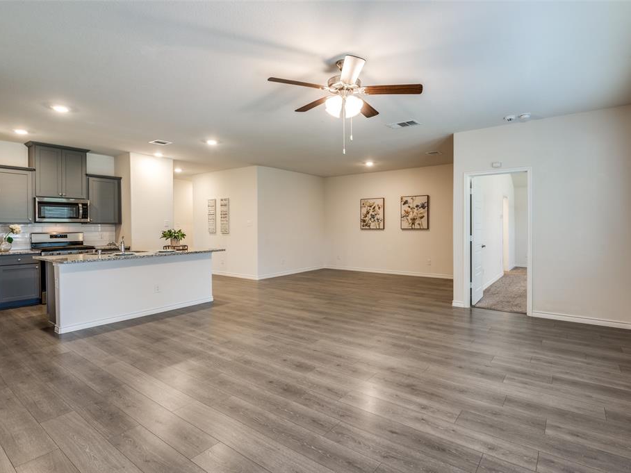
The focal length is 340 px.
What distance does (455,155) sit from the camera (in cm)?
517

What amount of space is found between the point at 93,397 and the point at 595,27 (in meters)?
4.65

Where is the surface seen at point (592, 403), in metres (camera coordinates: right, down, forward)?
(2.00, 1.20, 2.34)

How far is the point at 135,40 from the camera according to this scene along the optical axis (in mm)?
2728

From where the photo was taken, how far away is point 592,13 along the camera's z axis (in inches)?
88.7

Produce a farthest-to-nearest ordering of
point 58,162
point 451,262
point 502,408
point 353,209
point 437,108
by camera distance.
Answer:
1. point 353,209
2. point 451,262
3. point 58,162
4. point 437,108
5. point 502,408

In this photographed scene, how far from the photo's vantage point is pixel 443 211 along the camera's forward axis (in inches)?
315

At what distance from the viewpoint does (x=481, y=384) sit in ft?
8.73

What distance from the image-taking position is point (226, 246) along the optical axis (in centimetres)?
866

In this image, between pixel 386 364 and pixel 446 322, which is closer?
pixel 386 364

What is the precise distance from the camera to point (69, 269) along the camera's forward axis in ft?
14.0

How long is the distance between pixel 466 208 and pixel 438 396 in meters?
3.37

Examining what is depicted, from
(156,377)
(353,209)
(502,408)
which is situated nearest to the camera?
(502,408)

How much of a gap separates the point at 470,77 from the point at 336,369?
10.1ft

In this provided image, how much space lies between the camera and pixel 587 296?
4.21 metres

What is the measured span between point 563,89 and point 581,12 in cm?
149

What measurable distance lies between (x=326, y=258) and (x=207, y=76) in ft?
24.1

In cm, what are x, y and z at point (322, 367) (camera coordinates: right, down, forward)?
(7, 119, 307)

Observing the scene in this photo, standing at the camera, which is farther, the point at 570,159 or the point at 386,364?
the point at 570,159

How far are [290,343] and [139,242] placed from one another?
4.54m

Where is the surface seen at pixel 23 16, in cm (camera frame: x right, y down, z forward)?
(-202, -153, 245)

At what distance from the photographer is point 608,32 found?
246 cm

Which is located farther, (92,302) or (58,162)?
(58,162)
